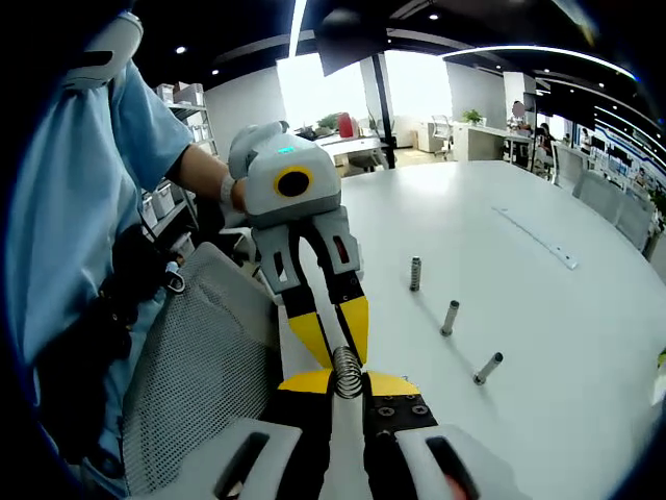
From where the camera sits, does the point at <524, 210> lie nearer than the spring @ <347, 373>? No.
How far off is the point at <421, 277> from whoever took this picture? It's 0.350 meters away.
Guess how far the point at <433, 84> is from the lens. 3.109 meters or so.
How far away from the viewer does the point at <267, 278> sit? About 0.165 meters.
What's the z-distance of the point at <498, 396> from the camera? It's 0.176 meters away.
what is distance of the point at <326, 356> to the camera Around 0.144 meters.
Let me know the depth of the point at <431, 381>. Around 0.217 meters.
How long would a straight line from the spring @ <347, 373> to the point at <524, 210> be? Roughly 0.675 meters in a straight line.
